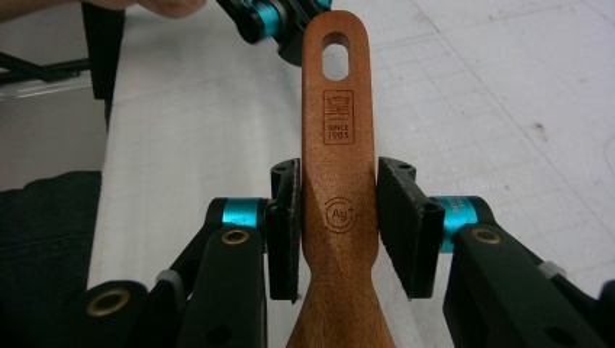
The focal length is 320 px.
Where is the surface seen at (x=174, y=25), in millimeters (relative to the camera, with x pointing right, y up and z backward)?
(-115, 128, -270)

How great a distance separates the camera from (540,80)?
0.209 m

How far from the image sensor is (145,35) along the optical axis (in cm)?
26.4

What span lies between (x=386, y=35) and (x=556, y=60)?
119 millimetres

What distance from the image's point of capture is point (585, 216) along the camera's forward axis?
155mm

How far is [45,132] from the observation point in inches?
44.11

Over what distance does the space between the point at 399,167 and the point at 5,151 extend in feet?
4.789

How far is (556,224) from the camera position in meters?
0.154

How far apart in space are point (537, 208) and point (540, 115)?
0.068 metres

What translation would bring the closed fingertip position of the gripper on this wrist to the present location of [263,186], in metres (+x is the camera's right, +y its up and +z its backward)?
(-0.034, -0.001, -0.063)

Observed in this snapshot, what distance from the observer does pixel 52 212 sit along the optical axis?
9.35 inches

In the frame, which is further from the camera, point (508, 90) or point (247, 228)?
point (508, 90)

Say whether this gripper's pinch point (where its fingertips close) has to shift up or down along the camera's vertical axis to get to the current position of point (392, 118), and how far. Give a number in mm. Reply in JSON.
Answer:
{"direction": "up", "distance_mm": 41}

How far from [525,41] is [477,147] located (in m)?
0.117

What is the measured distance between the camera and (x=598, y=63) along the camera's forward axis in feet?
0.708

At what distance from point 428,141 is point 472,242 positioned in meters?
0.133

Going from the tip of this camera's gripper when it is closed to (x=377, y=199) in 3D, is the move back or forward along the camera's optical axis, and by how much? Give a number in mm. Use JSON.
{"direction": "back", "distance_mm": 21}

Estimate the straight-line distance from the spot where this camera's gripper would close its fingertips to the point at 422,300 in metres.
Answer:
0.070

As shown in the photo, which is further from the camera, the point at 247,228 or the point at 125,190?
the point at 125,190

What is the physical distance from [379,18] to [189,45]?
0.157 meters

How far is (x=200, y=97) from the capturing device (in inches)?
8.59

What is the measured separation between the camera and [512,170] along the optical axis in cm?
17.2

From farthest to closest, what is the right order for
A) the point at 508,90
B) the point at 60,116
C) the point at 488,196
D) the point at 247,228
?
the point at 60,116, the point at 508,90, the point at 488,196, the point at 247,228

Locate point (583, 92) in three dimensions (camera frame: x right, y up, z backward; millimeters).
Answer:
(178, 52, -202)

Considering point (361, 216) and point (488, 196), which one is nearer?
point (361, 216)

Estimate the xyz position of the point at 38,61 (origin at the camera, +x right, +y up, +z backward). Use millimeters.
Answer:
(-1168, 484, -1356)

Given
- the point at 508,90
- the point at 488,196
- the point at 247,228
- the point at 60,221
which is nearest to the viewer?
the point at 247,228
